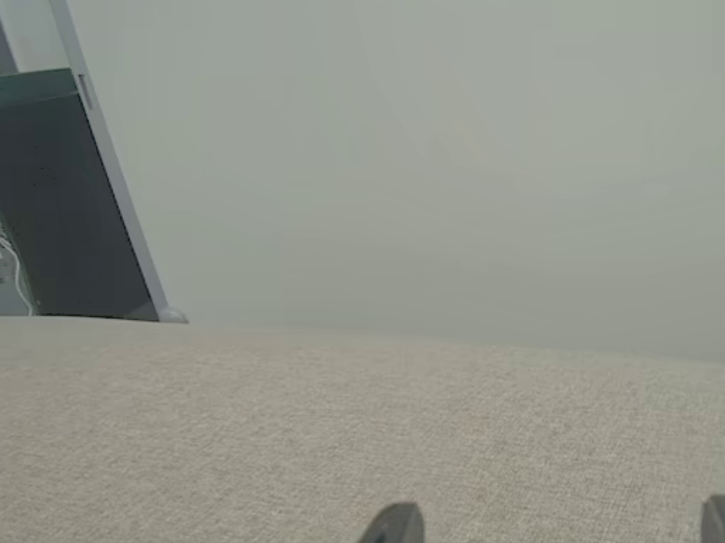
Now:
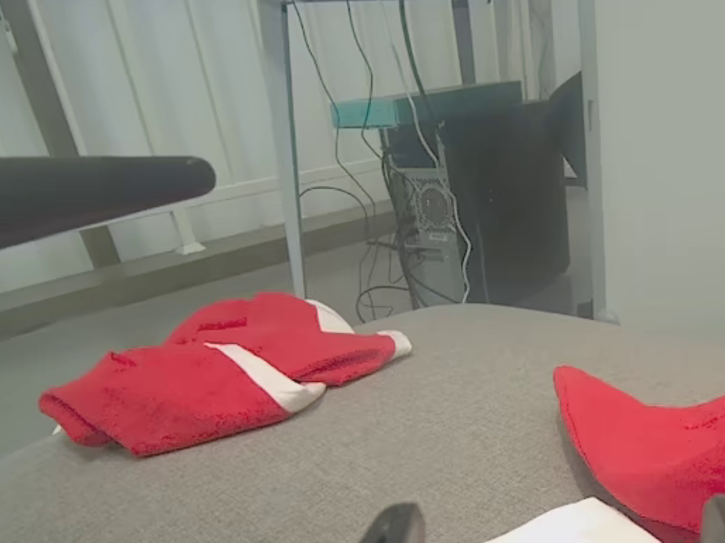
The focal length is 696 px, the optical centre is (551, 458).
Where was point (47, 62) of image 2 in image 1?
out of view
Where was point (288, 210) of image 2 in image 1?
out of view
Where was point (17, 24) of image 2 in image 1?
out of view
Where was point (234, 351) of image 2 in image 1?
out of view
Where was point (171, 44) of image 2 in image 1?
out of view
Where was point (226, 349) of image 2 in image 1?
out of view
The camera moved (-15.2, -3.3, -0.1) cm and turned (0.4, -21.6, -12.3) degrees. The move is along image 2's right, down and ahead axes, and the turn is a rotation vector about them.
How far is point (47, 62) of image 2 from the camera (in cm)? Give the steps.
Same point in image 1: out of view, so can't triangulate
Depth by eye ≈ 191.1 cm
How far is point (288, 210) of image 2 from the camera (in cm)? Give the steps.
Same point in image 1: out of view, so can't triangulate
Depth by eye ≈ 161.9 cm
